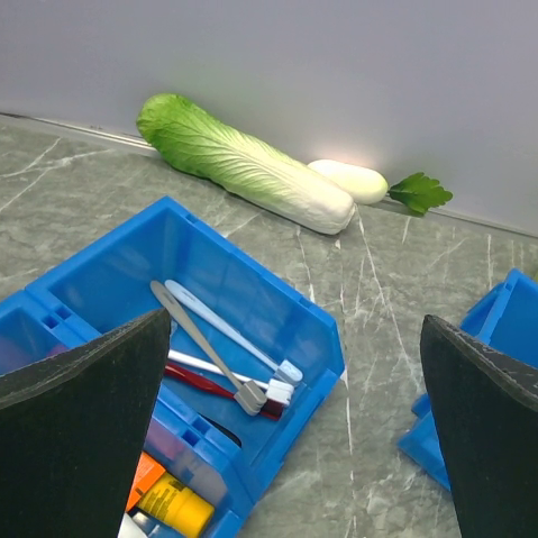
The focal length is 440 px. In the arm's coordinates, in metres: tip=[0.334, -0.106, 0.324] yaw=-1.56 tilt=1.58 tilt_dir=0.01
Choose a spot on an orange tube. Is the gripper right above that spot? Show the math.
Orange tube: pixel (174, 504)
Where the gripper would land: (193, 502)
Offset right in the image ≈ -0.015 m
Offset up in the image ≈ -0.003 m
Image right, in the arm's axes = (cos(yaw), sin(yaw)) = (cos(-1.56), sin(-1.56)) = (0.011, -1.000)
Image up, in the arm's axes = (-sin(yaw), cos(yaw)) = (1.000, 0.011)
Move = offset right × image right + offset up × image up = -0.015 × (0.011, -1.000) + (-0.003) × (1.000, 0.011) = (-0.003, 0.015) m
Target = tip + move = (0.334, -0.106) + (-0.003, 0.015) = (0.331, -0.091) m
Distance to move = √((-0.003)² + 0.015²) = 0.015 m
Lined up (within 0.02 m)? 0.015 < 0.02, so yes
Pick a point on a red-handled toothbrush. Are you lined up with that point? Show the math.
Red-handled toothbrush: pixel (207, 381)
Where the gripper would land: (193, 502)
Offset right in the image ≈ -0.005 m (as if seen from straight overhead; perspective puts the point's pixel right of the landing spot)
Offset up in the image ≈ 0.113 m
Image right, in the arm's axes = (cos(yaw), sin(yaw)) = (cos(-1.56), sin(-1.56)) = (0.011, -1.000)
Image up, in the arm's axes = (-sin(yaw), cos(yaw)) = (1.000, 0.011)
Move = offset right × image right + offset up × image up = -0.005 × (0.011, -1.000) + 0.113 × (1.000, 0.011) = (0.113, 0.006) m
Target = tip + move = (0.334, -0.106) + (0.113, 0.006) = (0.447, -0.100) m
Distance to move = √(0.113² + 0.006²) = 0.113 m
Lined up (within 0.02 m)? 0.113 ≥ 0.02, so no
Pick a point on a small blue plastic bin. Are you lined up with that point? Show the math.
Small blue plastic bin: pixel (100, 269)
Where the gripper would land: (193, 502)
Offset right in the image ≈ -0.119 m
Offset up in the image ≈ 0.164 m
Image right, in the arm's axes = (cos(yaw), sin(yaw)) = (cos(-1.56), sin(-1.56)) = (0.011, -1.000)
Image up, in the arm's axes = (-sin(yaw), cos(yaw)) = (1.000, 0.011)
Move = offset right × image right + offset up × image up = -0.119 × (0.011, -1.000) + 0.164 × (1.000, 0.011) = (0.163, 0.121) m
Target = tip + move = (0.334, -0.106) + (0.163, 0.121) = (0.497, 0.015) m
Distance to move = √(0.163² + 0.121²) = 0.203 m
Lined up (within 0.02 m)? 0.203 ≥ 0.02, so no
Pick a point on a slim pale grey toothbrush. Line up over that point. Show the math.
Slim pale grey toothbrush: pixel (203, 343)
Where the gripper would land: (193, 502)
Offset right in the image ≈ -0.015 m (as if seen from straight overhead; perspective puts the point's pixel right of the landing spot)
Offset up in the image ≈ 0.151 m
Image right, in the arm's axes = (cos(yaw), sin(yaw)) = (cos(-1.56), sin(-1.56)) = (0.011, -1.000)
Image up, in the arm's axes = (-sin(yaw), cos(yaw)) = (1.000, 0.011)
Move = offset right × image right + offset up × image up = -0.015 × (0.011, -1.000) + 0.151 × (1.000, 0.011) = (0.151, 0.017) m
Target = tip + move = (0.334, -0.106) + (0.151, 0.017) = (0.485, -0.089) m
Distance to move = √(0.151² + 0.017²) = 0.152 m
Lined up before the move (within 0.02 m)? 0.152 ≥ 0.02, so no
